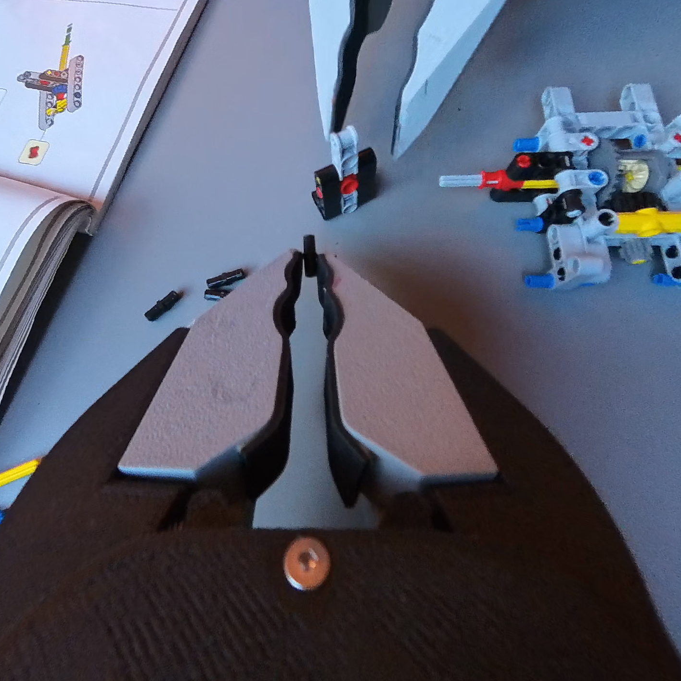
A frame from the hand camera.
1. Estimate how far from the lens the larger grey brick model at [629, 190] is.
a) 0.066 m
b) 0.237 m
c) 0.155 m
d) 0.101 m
c
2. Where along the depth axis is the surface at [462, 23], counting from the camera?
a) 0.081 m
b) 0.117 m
b
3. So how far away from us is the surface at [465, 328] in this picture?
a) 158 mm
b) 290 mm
a
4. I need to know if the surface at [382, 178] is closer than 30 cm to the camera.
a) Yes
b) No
a
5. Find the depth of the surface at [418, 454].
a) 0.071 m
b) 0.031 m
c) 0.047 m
a
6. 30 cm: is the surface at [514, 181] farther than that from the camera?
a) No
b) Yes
a
